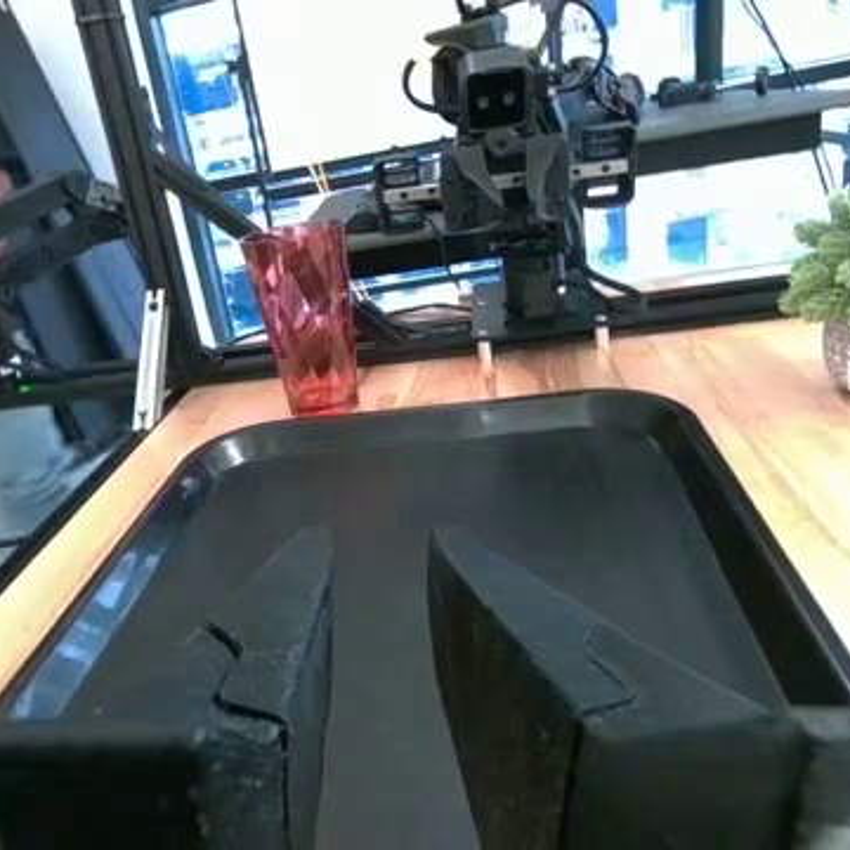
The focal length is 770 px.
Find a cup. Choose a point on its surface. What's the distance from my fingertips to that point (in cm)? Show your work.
Where the fingertips would meet: pixel (387, 557), depth: about 10.9 cm
Cup: pixel (296, 256), depth: about 61.4 cm
Forward = object depth - fingertip depth = 61.4 - 10.9 = 50.5 cm
Right of the fingertips: about -2.4 cm
Down from the fingertips: about -15.6 cm
Total distance = sqrt(forward^2 + right^2 + down^2) = sqrt(50.5^2 + (-2.4)^2 + (-15.6)^2) = 52.9 cm
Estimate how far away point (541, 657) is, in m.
0.068
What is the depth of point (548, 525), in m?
0.444
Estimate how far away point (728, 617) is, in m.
0.345
